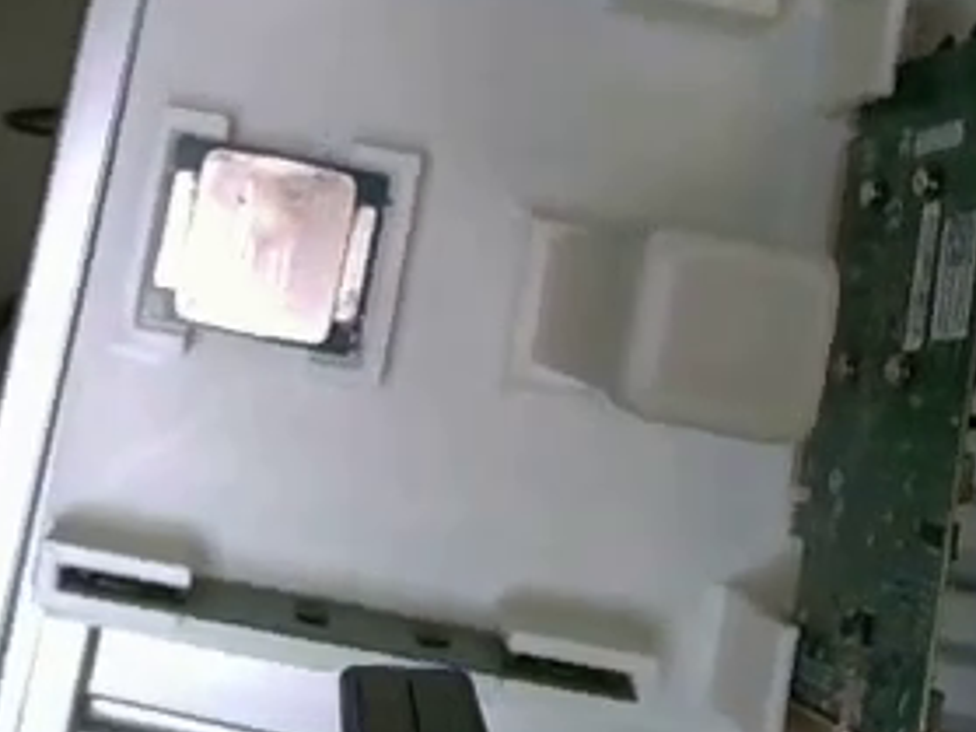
Q: To grab the ram at pixel (x=327, y=621), should the gripper move toward the right or left side of the image?
A: Left.
Q: Scanning the photo from the right edge inward, does the graphics card at pixel (x=911, y=390) show up earlier than the square processor at pixel (x=267, y=239)?
A: Yes.
Q: If the image were wrongly displayed as its mirror image, which way would one look from the graphics card at pixel (x=911, y=390) to find the ram at pixel (x=327, y=621), left or right?
A: Right.
